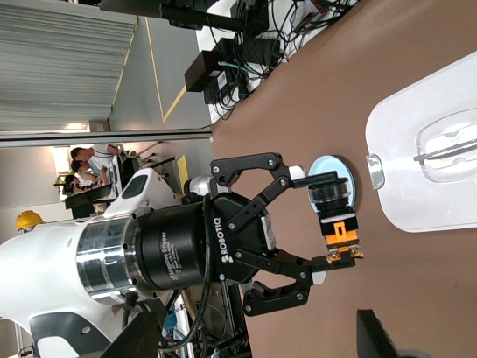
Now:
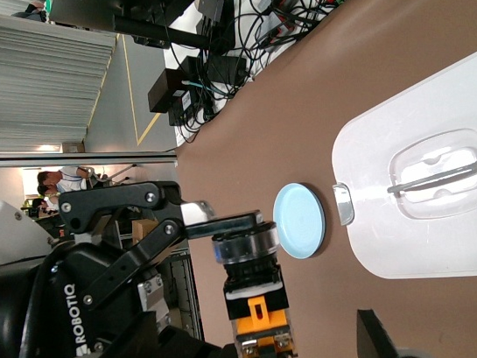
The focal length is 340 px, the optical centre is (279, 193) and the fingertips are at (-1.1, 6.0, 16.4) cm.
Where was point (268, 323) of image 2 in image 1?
[346, 238]
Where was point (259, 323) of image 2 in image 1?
[340, 238]
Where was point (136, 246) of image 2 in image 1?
[262, 193]
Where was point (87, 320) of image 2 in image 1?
[229, 240]
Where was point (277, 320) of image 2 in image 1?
[351, 236]
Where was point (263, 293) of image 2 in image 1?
[343, 219]
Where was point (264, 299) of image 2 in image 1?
[344, 223]
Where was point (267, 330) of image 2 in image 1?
[345, 242]
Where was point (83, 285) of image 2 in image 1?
[226, 218]
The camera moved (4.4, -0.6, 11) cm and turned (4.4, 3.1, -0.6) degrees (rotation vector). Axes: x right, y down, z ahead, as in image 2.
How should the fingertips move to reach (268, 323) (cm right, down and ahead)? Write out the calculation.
Match in image 1: (346, 238)
Lens distortion: small
Without the rotation = (346, 238) rotated by (-4.4, -3.1, 0.6) degrees = (327, 265)
Shift in x = 327 − 268 = 59 px
Pixels from centre = 327 − 279 = 48 px
Depth = (focal length × move right − pixels from centre × move ahead) / shift = (340 × 4.4 − 48 × 11) / 59 = (1496 − 528) / 59 = 968 / 59 = 16.4 cm
Right of the camera = (x − centre x) × depth / focal length = (268 − 279) × 16.4 / 340 = -0.5 cm
Down from the camera = (y − centre y) × depth / focal length = (323 − 193) × 16.4 / 340 = 6.3 cm
Offset = (right, down, depth) − fingertips = (-0.5, 6.3, 16.4) − (-1.1, 6.0, 16.4) = (0.6, 0.3, 0.0) cm
If I closed now, would that point be between the fingertips? yes
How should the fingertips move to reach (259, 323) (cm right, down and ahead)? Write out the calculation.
Match in image 1: (340, 238)
Lens distortion: small
Without the rotation = (340, 238) rotated by (-4.4, -3.1, 0.6) degrees = (321, 265)
Shift in x = 321 − 259 = 62 px
Pixels from centre = 321 − 279 = 42 px
Depth = (focal length × move right − pixels from centre × move ahead) / shift = (340 × 4.4 − 42 × 11) / 62 = (1496 − 462) / 62 = 1034 / 62 = 16.7 cm
Right of the camera = (x − centre x) × depth / focal length = (259 − 279) × 16.7 / 340 = -1.0 cm
Down from the camera = (y − centre y) × depth / focal length = (323 − 193) × 16.7 / 340 = 6.4 cm
Offset = (right, down, depth) − fingertips = (-1.0, 6.4, 16.7) − (-1.1, 6.0, 16.4) = (0.1, 0.4, 0.3) cm
If I closed now, would that point be between the fingertips? yes
